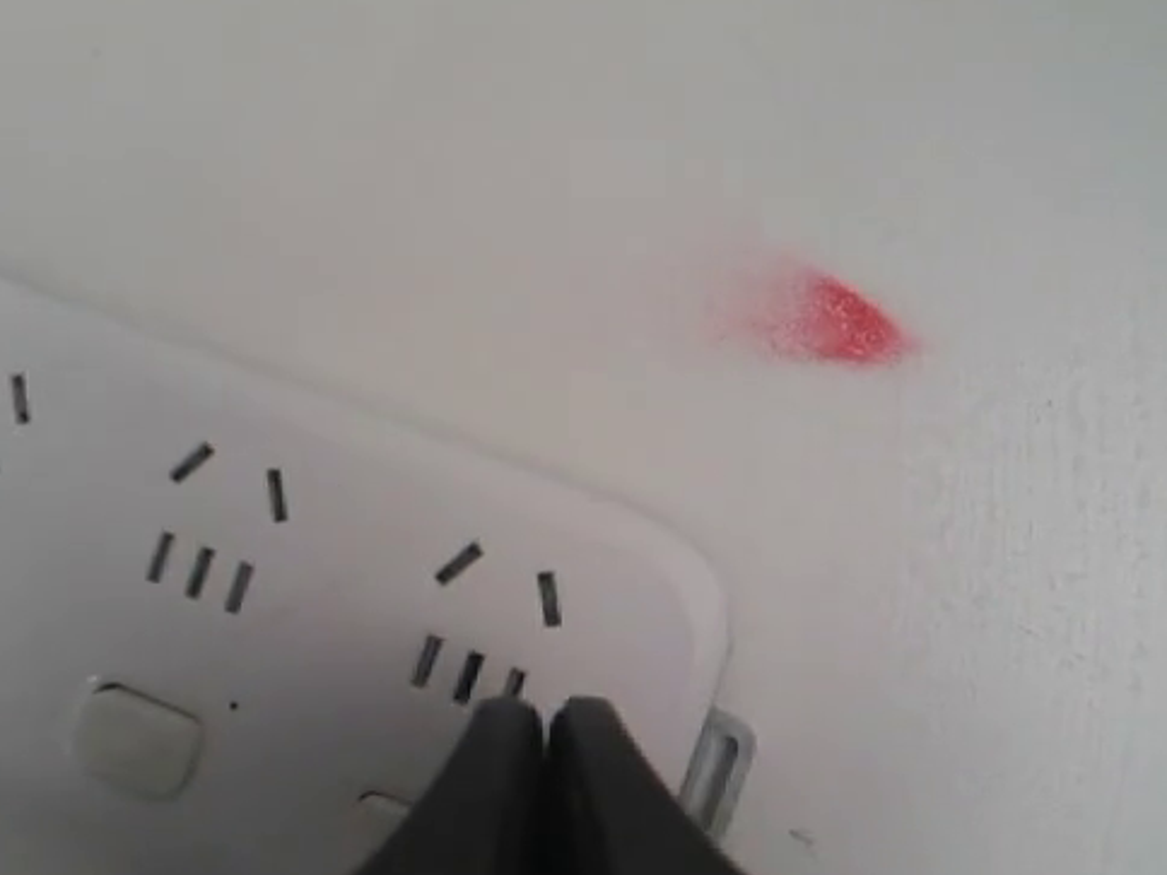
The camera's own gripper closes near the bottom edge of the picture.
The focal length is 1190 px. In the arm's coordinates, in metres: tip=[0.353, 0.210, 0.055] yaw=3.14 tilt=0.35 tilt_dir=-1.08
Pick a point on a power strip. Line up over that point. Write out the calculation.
Power strip: pixel (51, 526)
Going straight down, the gripper lands at: (602, 712)
Offset right in the image ~ -0.081 m
Offset up in the image ~ 0.028 m
Image right, in the arm's axes = (cos(yaw), sin(yaw)) = (cos(3.14), sin(3.14)) = (-1.000, 0.002)
Image up, in the arm's axes = (-sin(yaw), cos(yaw)) = (-0.002, -1.000)
Move = offset right * image right + offset up * image up = -0.081 * (-1.000, 0.002) + 0.028 * (-0.002, -1.000) = (0.081, -0.028) m
New position = tip + move = (0.353, 0.210) + (0.081, -0.028) = (0.434, 0.182) m
Length of the move = sqrt(0.081**2 + (-0.028)**2) = 0.086 m
Lined up before moving (within 0.02 m)? 0.086 >= 0.02, so no
